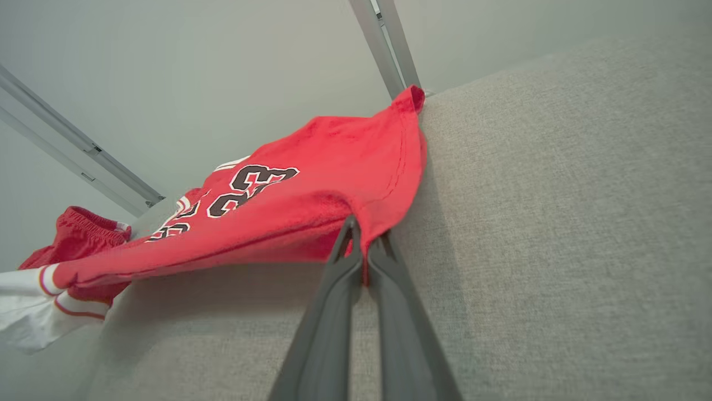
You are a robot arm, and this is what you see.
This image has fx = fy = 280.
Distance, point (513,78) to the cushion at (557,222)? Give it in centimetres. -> ~20.4 cm
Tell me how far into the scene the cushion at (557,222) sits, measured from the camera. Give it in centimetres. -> ~16.6 cm
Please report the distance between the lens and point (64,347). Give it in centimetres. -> ~35.3 cm
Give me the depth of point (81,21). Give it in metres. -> ~0.605 m
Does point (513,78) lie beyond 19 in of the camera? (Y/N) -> N
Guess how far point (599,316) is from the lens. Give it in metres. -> ~0.129 m
